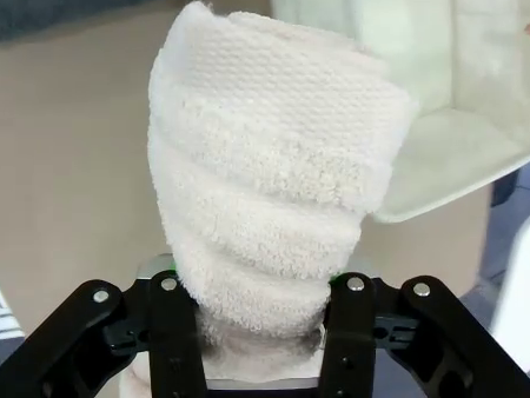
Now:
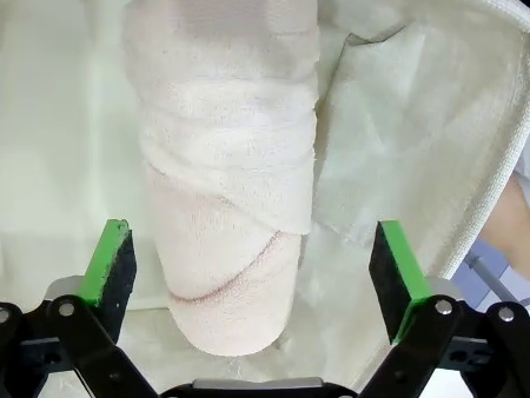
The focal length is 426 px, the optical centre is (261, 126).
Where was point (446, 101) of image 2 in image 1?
out of view
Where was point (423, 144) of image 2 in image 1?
out of view
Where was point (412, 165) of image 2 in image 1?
out of view
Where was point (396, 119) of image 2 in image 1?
out of view
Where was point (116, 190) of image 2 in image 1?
[368, 30]
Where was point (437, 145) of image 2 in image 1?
out of view
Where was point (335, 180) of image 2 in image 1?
out of view
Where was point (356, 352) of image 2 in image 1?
out of view
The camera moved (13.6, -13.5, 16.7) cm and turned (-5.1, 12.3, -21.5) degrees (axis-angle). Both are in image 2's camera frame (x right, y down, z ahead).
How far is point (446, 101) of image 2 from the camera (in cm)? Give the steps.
Match in image 1: out of view, so can't triangulate
Estimated depth ≈ 19.6 cm
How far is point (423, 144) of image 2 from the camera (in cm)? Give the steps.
Match in image 1: out of view, so can't triangulate
Estimated depth ≈ 21.0 cm
